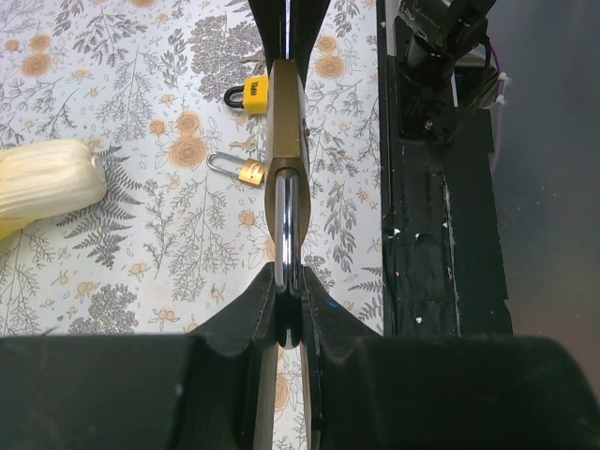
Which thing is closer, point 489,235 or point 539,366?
point 539,366

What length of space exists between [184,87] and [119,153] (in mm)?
121

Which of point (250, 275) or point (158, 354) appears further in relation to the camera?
point (250, 275)

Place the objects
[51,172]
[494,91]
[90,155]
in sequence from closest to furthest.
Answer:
1. [51,172]
2. [90,155]
3. [494,91]

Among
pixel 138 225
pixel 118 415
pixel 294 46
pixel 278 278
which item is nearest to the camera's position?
pixel 118 415

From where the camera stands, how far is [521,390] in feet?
0.10

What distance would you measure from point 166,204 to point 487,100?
42.3 centimetres

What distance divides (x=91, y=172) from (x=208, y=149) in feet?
0.44

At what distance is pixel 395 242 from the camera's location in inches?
16.19

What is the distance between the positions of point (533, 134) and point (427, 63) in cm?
16.4

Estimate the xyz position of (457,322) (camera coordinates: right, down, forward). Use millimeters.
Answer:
(171, 98, 379)

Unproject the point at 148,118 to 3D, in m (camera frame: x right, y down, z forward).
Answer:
(-0.184, -0.141, 0.468)

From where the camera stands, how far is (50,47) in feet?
1.68

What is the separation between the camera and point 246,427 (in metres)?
0.07

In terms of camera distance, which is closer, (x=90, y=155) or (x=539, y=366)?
(x=539, y=366)

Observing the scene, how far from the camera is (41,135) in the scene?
46.2 cm

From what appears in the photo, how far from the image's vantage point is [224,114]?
46.9 cm

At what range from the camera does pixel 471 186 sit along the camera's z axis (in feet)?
1.41

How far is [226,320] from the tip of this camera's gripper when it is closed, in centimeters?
6.3

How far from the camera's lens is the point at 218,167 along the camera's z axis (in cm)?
44.2

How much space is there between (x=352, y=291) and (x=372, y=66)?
12.04 inches

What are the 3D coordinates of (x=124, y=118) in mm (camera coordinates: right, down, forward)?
(-216, -141, 469)

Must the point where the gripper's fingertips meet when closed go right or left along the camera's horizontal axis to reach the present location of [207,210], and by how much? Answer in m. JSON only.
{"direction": "left", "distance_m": 0.097}

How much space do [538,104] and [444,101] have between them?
0.13 m

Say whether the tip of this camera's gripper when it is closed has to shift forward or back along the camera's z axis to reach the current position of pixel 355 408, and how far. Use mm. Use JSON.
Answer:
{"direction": "back", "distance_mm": 105}

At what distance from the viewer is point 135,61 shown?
50.0 cm

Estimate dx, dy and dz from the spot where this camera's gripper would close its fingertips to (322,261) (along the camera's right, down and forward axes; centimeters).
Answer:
(3.3, 1.8, 25.3)
